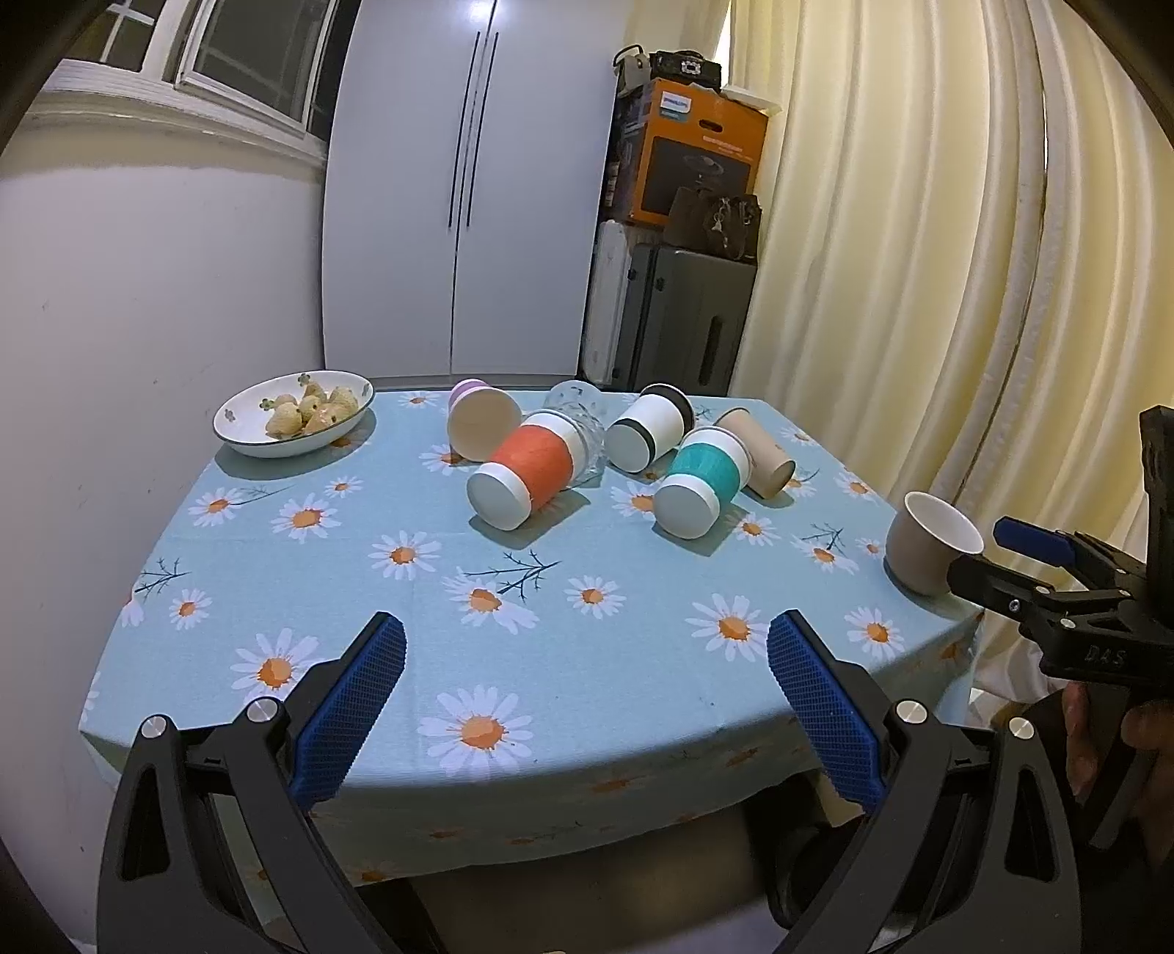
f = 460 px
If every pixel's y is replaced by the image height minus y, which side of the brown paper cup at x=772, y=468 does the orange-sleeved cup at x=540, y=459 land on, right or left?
left
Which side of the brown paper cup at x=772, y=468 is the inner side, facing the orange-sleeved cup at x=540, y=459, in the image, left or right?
left
